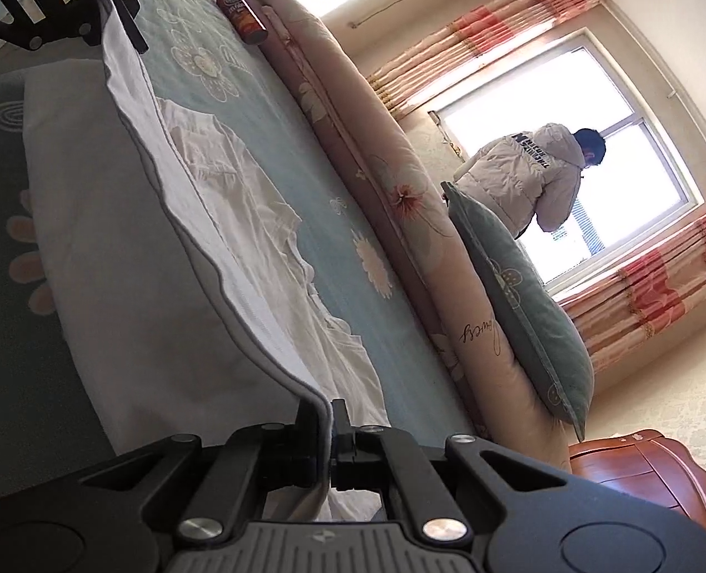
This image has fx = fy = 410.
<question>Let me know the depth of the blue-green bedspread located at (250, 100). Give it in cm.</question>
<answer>67</answer>
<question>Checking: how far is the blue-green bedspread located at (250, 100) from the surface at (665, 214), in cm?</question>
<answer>268</answer>
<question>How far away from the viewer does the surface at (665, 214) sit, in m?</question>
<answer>2.13</answer>
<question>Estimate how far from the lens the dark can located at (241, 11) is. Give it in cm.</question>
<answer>92</answer>
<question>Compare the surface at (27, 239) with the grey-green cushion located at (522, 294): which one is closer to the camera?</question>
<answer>surface at (27, 239)</answer>
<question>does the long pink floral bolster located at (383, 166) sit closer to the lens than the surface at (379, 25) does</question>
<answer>yes</answer>
